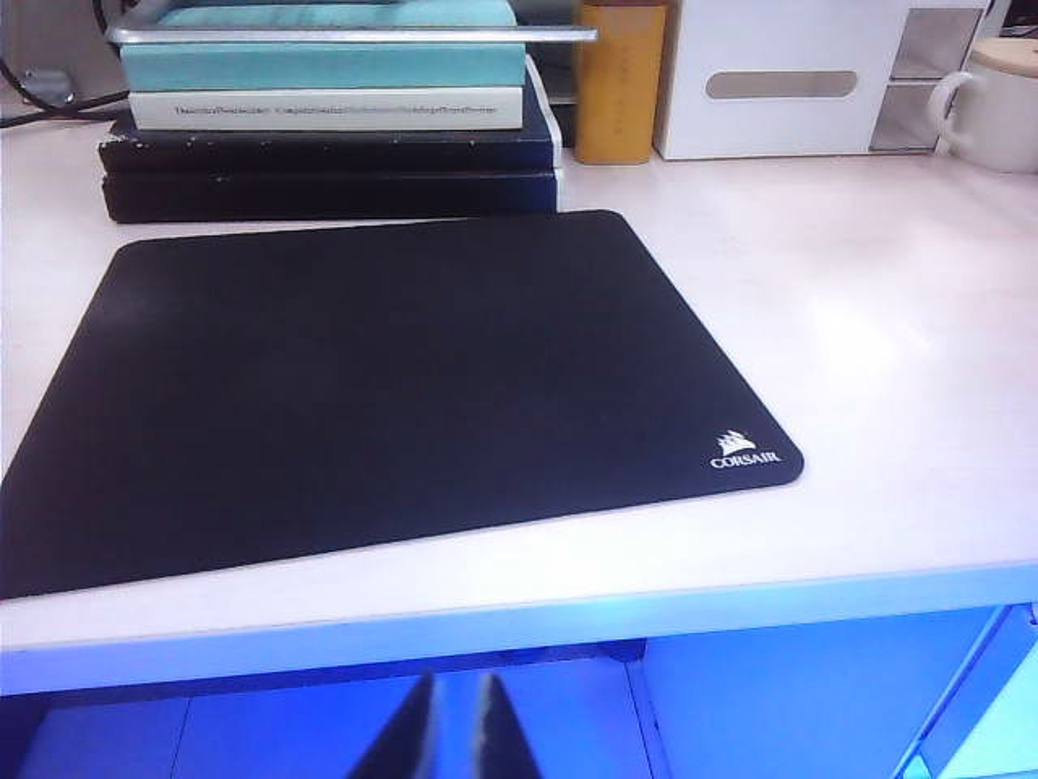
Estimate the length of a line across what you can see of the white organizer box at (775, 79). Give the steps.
Actual size ~ 21.6 cm
Endpoints: (662, 79), (938, 79)
Size in pixels = 938 - 662 = 276 px
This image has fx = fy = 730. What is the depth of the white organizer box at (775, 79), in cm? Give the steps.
Distance from the camera = focal length * actual size / size in pixels = 730 * 21.6 / 276 = 57.1 cm
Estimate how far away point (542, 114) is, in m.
0.507
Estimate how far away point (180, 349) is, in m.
0.358
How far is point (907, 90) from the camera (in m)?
0.576
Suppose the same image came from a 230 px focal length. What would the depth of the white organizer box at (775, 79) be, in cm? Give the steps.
Distance from the camera = focal length * actual size / size in pixels = 230 * 21.6 / 276 = 18.0 cm
